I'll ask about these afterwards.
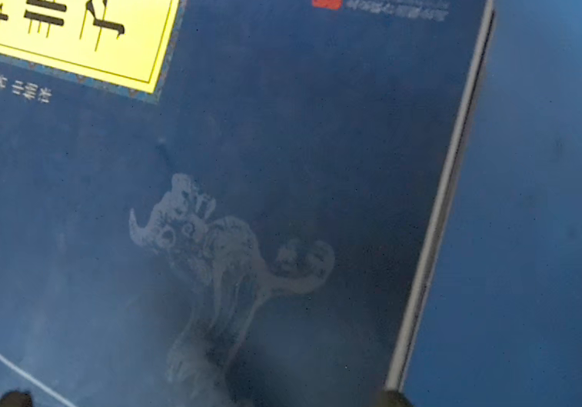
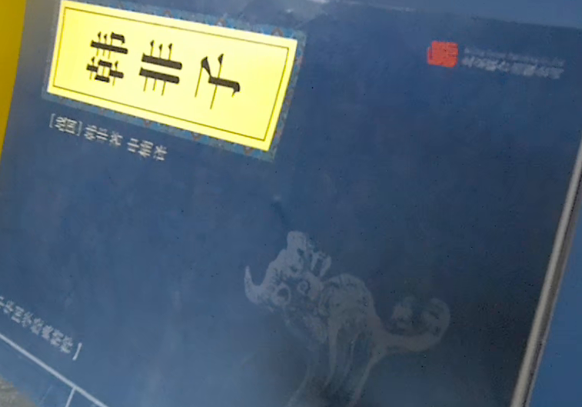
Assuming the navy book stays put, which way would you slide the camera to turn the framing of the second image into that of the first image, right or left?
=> Right.
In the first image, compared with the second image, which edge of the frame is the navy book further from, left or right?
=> Right.
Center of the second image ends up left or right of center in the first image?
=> Left.
